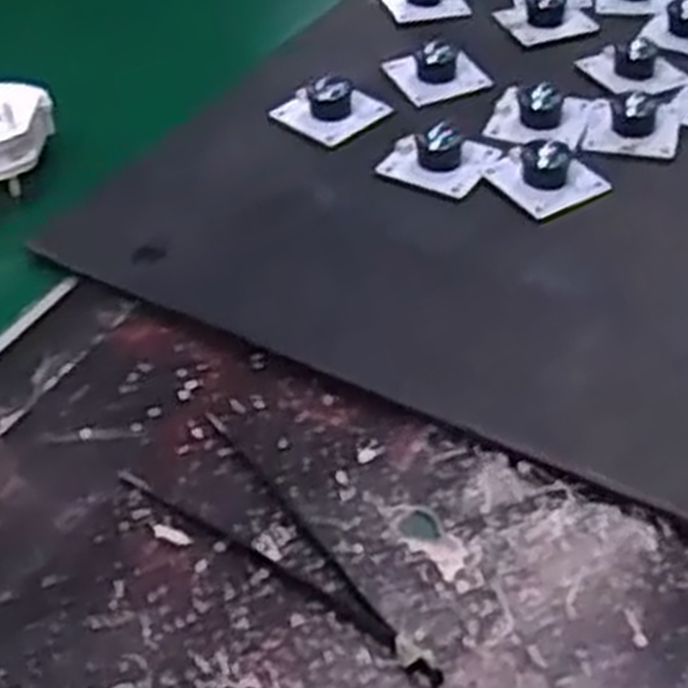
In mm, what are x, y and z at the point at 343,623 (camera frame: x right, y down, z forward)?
(0, 86, 375)

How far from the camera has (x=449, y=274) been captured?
481mm

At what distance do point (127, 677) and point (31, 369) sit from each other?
0.145 m

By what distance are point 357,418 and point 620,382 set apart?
9.6 centimetres

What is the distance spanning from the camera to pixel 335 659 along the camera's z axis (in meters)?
0.367

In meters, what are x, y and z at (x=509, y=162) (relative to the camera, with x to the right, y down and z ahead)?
(0.074, -0.082, 0.530)

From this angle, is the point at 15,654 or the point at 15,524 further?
the point at 15,524

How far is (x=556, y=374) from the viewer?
0.439m

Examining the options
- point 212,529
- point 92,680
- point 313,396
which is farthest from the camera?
point 313,396

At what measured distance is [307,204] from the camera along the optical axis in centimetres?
51.8

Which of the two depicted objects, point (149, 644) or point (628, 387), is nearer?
point (149, 644)

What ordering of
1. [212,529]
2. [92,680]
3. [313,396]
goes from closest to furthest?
[92,680]
[212,529]
[313,396]

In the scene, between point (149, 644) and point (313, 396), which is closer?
point (149, 644)

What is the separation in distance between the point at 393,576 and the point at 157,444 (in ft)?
0.331

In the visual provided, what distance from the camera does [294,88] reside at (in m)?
0.595

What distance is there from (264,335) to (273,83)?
18.9 cm

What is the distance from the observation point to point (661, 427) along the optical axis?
415 millimetres

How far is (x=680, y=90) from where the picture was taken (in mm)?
570

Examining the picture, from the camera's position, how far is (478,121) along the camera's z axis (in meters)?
0.562

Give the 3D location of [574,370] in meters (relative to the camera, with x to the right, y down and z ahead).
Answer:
(0.085, 0.010, 0.438)

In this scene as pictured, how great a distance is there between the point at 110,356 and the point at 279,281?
0.241ft

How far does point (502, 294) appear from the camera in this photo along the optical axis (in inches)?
18.46

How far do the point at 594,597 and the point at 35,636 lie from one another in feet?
0.569
